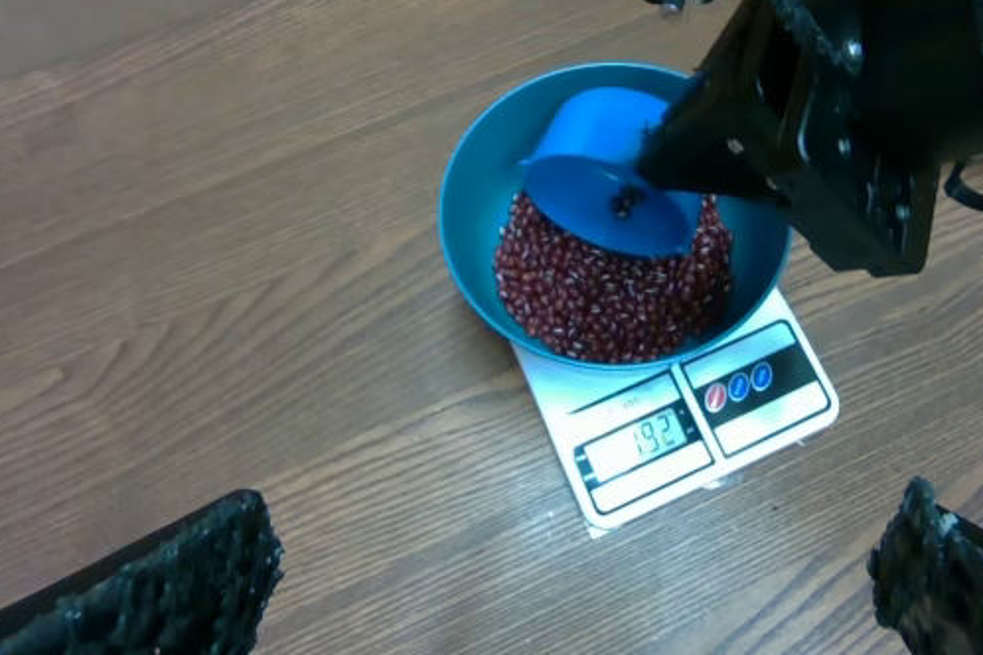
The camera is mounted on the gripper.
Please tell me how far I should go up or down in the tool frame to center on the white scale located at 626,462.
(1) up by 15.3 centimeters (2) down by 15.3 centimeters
(2)

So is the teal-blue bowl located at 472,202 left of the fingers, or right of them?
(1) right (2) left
(2)

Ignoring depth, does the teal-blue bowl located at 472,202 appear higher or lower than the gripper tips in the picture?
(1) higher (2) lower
(1)

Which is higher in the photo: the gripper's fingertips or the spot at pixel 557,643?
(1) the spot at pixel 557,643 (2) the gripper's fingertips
(2)

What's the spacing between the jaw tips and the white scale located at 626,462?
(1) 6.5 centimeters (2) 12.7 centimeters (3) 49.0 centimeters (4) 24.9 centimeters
(4)

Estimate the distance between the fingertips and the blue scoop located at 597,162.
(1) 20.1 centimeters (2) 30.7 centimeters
(1)

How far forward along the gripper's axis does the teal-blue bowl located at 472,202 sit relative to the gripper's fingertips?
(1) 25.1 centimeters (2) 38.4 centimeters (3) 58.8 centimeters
(1)

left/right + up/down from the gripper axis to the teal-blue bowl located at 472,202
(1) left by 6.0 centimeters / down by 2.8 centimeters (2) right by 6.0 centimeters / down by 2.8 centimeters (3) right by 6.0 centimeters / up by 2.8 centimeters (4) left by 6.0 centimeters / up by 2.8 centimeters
(1)

